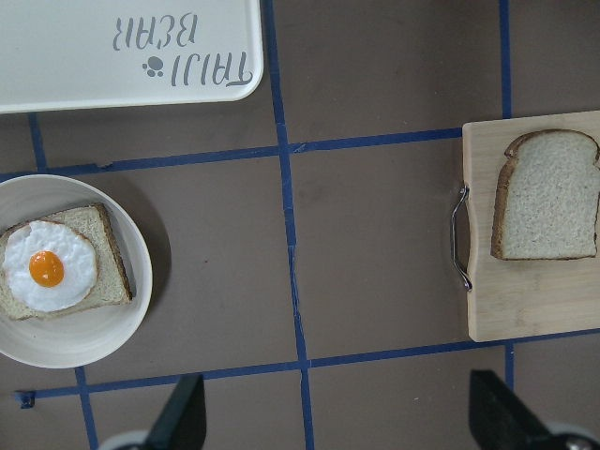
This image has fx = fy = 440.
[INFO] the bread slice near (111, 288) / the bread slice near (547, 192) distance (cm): 45.6
